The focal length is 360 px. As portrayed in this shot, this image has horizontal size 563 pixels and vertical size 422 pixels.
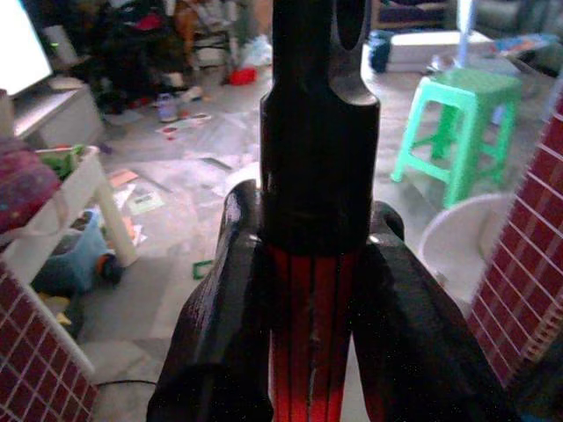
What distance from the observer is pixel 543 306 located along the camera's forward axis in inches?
22.96

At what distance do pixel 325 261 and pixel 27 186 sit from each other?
867 millimetres

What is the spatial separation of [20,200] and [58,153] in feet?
0.879

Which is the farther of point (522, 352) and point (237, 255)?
point (522, 352)

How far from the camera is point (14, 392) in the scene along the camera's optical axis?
58.9 centimetres

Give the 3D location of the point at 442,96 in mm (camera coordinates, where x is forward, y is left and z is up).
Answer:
(1219, -544, 388)

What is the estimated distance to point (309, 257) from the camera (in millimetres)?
69

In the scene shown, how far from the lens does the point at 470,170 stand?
123.0 centimetres

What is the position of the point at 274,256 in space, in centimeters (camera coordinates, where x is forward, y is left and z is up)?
(7.3, 0.2, -0.9)

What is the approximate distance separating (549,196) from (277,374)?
0.618 meters

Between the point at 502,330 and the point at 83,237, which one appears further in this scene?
the point at 83,237

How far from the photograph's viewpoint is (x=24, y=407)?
60.7cm

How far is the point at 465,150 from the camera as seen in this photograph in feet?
3.910

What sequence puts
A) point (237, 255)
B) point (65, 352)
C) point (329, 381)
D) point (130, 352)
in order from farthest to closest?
point (130, 352) → point (65, 352) → point (329, 381) → point (237, 255)

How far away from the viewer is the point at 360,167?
0.064 metres

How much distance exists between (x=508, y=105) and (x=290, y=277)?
4.793 feet

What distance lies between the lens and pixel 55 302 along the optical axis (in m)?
0.932

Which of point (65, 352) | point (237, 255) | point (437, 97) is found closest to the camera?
point (237, 255)

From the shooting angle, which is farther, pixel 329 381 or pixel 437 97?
pixel 437 97

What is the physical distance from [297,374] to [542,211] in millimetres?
629

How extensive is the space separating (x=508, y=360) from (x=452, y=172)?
726mm

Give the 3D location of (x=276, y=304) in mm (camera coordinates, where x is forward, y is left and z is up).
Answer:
(78, 1, -21)

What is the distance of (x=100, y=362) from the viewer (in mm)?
914
